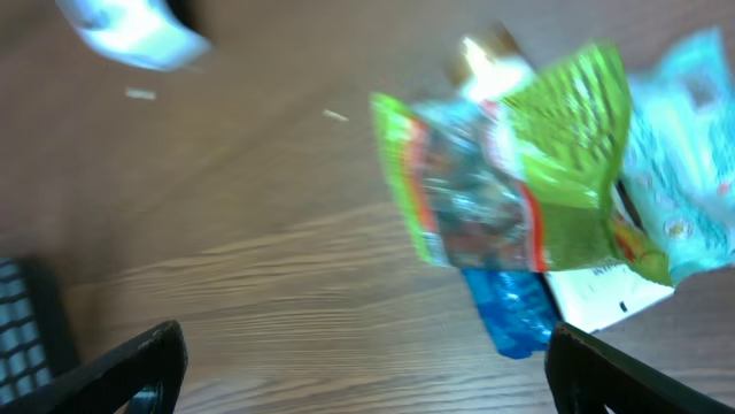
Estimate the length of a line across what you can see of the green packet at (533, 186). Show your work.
True span ≈ 14.3 cm
Opposite edges: (404, 216), (619, 167)
Span in pixels = sqrt((619 - 404)^2 + (216 - 167)^2) = 221 px
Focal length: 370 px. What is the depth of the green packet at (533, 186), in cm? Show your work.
Depth = focal length * true span / span in pixels = 370 * 14.3 / 221 = 23.9 cm
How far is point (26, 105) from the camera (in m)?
0.561
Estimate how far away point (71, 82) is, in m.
0.505
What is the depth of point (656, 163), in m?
0.215
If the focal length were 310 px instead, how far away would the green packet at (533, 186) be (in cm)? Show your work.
Depth = focal length * true span / span in pixels = 310 * 14.3 / 221 = 20.1 cm
